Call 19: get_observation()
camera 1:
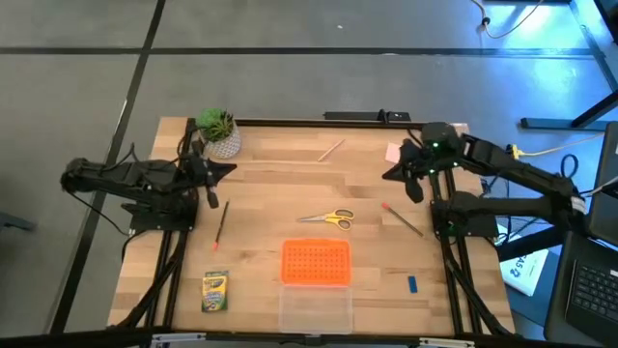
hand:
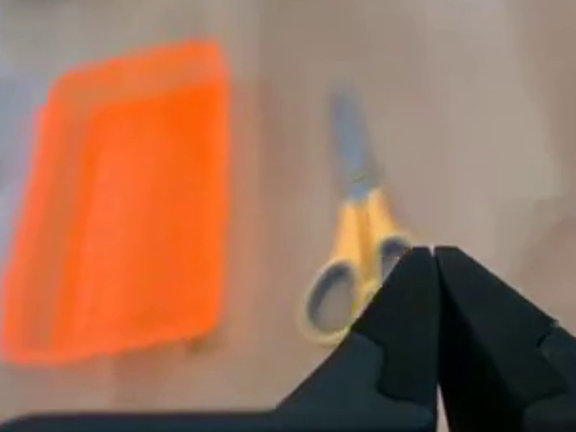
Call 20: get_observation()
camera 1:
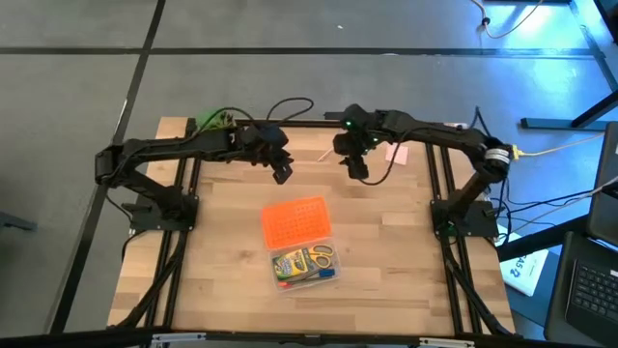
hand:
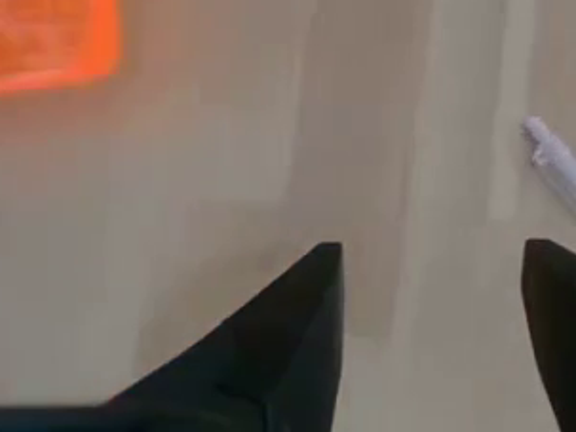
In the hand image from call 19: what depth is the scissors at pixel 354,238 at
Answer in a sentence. It's 37.0 cm away.
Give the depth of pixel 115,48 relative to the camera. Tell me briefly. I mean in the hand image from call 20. Approximately 25.3 cm.
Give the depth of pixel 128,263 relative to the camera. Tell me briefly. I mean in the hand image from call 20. About 25.0 cm.
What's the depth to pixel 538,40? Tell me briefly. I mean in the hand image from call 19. 39.5 cm.
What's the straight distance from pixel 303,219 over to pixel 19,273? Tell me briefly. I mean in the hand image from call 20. Approximately 10.9 cm.
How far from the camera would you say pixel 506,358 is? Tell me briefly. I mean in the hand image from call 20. Approximately 24.0 cm.
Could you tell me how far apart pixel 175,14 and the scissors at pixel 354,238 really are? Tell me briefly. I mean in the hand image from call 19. Close to 27.8 cm.
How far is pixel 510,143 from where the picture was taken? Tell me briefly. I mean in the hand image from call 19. Approximately 36.7 cm.
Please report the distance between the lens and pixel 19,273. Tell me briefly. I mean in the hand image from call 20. About 25.2 cm from the camera.
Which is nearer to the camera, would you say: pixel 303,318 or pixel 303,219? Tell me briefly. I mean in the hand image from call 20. Pixel 303,318, I think.
